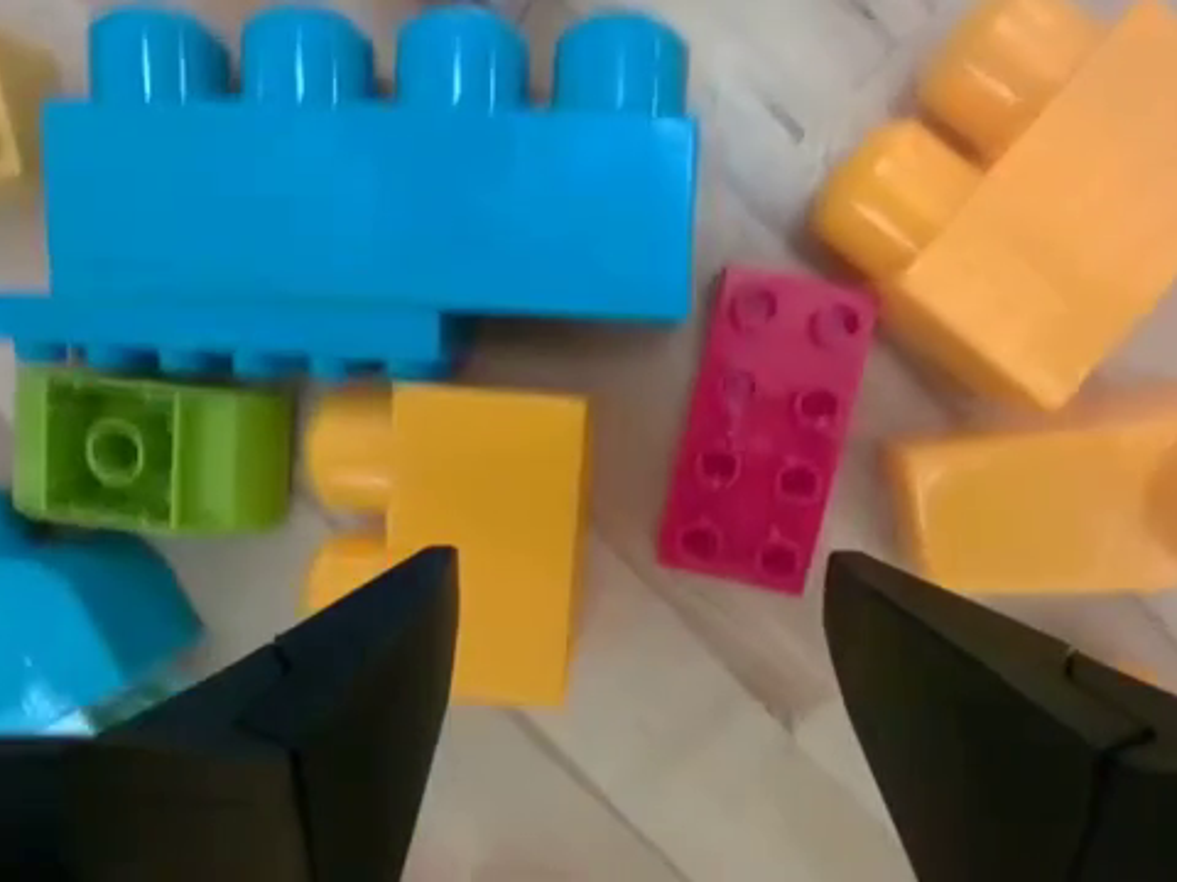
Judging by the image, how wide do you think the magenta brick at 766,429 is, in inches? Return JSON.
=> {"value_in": 1.2}
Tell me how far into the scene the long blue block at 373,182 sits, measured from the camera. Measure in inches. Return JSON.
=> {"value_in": 5.9}
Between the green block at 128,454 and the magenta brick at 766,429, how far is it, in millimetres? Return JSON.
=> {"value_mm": 139}
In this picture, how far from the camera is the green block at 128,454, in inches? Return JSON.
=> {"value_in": 7.0}
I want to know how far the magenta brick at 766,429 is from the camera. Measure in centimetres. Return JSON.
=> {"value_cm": 16.0}
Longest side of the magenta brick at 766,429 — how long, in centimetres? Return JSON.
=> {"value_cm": 6.3}
